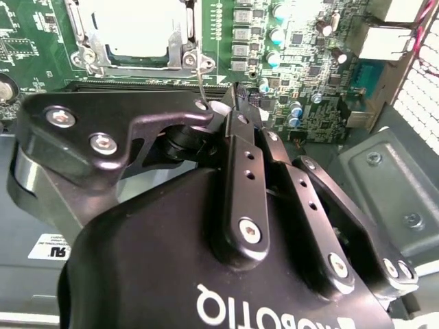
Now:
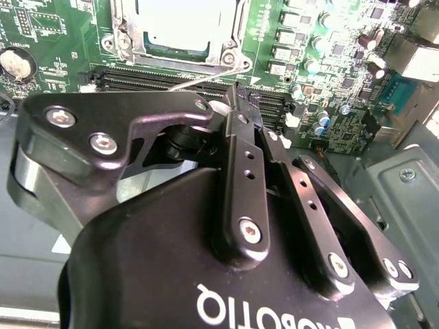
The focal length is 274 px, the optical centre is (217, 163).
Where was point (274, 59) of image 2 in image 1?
[234, 56]
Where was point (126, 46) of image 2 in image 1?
[92, 60]
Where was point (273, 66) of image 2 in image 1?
[234, 62]
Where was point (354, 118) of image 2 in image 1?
[329, 106]
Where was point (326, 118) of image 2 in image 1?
[298, 109]
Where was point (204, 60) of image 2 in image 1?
[166, 65]
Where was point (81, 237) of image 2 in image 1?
on the gripper
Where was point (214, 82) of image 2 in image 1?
[182, 85]
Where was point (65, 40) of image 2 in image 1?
[38, 60]
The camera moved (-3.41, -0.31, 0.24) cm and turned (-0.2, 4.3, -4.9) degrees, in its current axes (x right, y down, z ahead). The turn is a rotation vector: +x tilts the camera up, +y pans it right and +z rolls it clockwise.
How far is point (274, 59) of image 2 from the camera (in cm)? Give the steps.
Same point in image 1: (234, 56)
Lens distortion: small
Corrected for the turn = (234, 56) rotated by (0.2, -4.3, 4.9) degrees = (223, 56)
Shift in x = 223 - 274 = -51 px
Pixels from centre = 223 - 217 = 6 px
Depth = (focal length * move right - pixels from centre * move ahead) / shift = (274 * (-3.41) - 6 * 0.24) / (-51) = (-934.34 - 1.44) / (-51) = -935.78 / (-51) = 18.3 cm
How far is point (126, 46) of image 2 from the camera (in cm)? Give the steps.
Same point in image 1: (92, 60)
Lens distortion: small
Corrected for the turn = (92, 60) rotated by (0.2, -4.3, 4.9) degrees = (76, 43)
Shift in x = 76 - 126 = -50 px
Pixels from centre = 76 - 217 = -141 px
Depth = (focal length * move right - pixels from centre * move ahead) / shift = (274 * (-3.41) - (-141) * 0.24) / (-50) = (-934.34 - (-33.84)) / (-50) = -900.5 / (-50) = 18.0 cm
